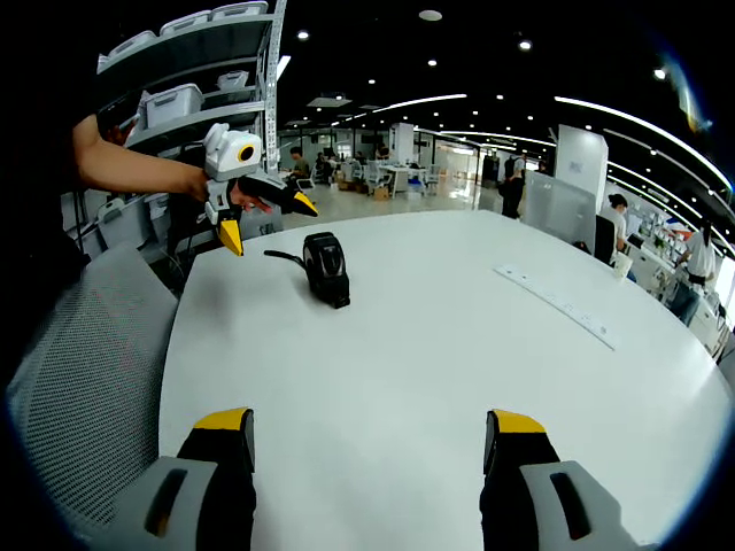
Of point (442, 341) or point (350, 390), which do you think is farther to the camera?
point (442, 341)

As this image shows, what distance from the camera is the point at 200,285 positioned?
0.38 metres

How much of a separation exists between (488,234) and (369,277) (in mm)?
455

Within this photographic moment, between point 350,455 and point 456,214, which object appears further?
point 456,214

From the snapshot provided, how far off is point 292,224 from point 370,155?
121.94 inches

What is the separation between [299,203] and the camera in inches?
12.24

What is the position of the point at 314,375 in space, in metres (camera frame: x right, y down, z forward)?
(-0.055, 0.082, 0.225)

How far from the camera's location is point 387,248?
50.5cm

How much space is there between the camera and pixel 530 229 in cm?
79.5

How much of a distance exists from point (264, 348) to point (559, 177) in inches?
216.93

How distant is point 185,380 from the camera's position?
19.8cm

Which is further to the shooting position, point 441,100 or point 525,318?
point 441,100

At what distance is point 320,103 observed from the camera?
12.184 feet

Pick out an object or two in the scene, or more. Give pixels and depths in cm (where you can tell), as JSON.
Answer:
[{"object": "grey mesh chair", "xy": [80, 369]}, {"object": "tape measure", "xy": [327, 266], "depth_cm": 31.5}]

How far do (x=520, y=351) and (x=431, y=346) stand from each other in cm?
11.7

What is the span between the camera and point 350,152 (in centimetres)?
489.4

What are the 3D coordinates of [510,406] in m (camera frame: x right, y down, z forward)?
(0.136, 0.111, 0.189)

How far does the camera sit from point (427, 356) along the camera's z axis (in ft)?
0.82
